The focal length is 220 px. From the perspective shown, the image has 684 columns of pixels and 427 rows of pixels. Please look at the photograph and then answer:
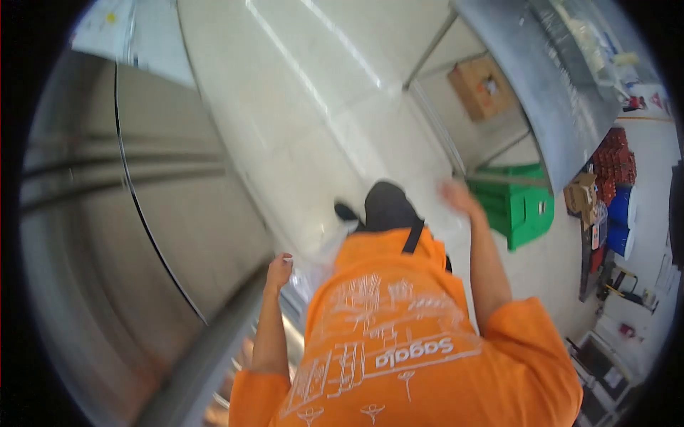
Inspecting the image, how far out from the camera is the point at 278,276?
55.5 cm

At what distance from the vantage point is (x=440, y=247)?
0.454 m

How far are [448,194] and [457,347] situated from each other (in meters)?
0.449

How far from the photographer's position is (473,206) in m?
0.463

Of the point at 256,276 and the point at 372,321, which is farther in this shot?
the point at 256,276

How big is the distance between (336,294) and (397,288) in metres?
0.108

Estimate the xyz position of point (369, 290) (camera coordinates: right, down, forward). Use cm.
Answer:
(2.4, 11.6, 32.1)

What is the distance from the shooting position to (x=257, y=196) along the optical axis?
1.316 meters

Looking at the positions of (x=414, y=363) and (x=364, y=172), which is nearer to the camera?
(x=414, y=363)

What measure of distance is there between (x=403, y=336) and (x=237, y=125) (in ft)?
5.124

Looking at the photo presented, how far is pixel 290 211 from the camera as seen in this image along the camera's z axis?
1324mm

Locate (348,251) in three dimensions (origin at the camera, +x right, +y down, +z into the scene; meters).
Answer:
(-0.011, 0.079, 0.467)

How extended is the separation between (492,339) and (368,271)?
0.239 metres

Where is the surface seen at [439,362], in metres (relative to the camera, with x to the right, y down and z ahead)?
(0.078, 0.136, 0.155)

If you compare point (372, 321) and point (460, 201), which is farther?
point (460, 201)

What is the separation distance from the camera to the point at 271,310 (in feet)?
1.530

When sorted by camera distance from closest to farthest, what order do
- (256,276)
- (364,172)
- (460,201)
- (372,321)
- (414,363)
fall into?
(414,363) → (372,321) → (460,201) → (256,276) → (364,172)

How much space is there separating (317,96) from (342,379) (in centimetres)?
141.4

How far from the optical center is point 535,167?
0.769 meters

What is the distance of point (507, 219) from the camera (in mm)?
850

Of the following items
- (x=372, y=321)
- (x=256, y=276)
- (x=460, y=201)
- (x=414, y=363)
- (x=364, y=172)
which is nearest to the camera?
(x=414, y=363)

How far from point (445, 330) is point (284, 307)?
1176mm

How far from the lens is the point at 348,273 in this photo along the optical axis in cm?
38.4
